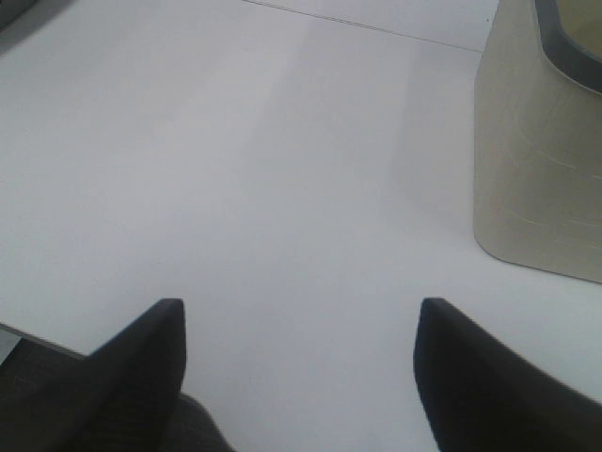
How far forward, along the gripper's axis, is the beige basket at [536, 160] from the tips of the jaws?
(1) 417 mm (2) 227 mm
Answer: (2) 227 mm
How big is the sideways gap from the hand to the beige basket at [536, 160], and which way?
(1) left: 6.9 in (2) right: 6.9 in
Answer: (2) right: 6.9 in
